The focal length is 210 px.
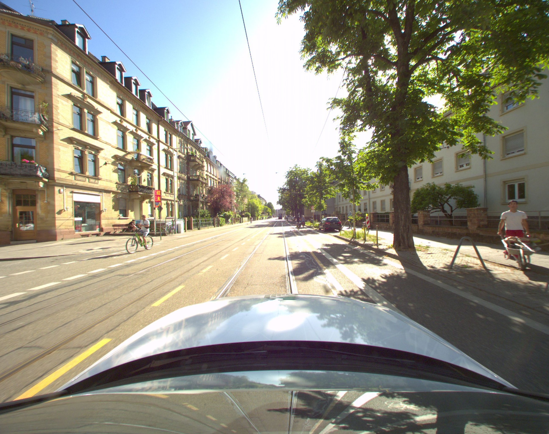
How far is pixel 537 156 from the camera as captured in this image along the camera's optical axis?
477 inches

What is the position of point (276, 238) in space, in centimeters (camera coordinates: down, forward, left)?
(150, 1372, 16)

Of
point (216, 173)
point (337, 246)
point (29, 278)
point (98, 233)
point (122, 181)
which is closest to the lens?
point (29, 278)

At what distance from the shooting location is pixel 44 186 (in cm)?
1489

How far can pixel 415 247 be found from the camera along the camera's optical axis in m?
7.89

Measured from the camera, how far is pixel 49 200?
49.6 feet

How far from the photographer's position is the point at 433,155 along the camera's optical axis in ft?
28.6

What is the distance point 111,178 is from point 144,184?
3.42m

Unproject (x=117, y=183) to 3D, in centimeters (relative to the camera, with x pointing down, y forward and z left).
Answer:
(-334, 2130, 1668)

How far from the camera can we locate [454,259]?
21.0ft

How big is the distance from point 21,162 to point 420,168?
111ft

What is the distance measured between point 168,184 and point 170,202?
2655 mm

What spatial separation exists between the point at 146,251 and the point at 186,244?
2.16m

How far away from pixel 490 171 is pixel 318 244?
1460cm

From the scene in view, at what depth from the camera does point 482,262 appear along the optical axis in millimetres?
5763

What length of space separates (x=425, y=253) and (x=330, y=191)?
62.8 feet

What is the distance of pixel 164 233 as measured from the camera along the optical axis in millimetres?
19185

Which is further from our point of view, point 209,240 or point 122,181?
point 122,181

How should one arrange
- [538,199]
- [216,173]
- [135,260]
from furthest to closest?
1. [216,173]
2. [538,199]
3. [135,260]

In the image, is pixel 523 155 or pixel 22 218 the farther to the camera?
pixel 22 218

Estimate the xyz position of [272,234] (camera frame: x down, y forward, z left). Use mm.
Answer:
(1524, 16651, 481)

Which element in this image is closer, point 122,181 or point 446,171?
point 446,171

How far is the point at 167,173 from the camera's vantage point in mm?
30036
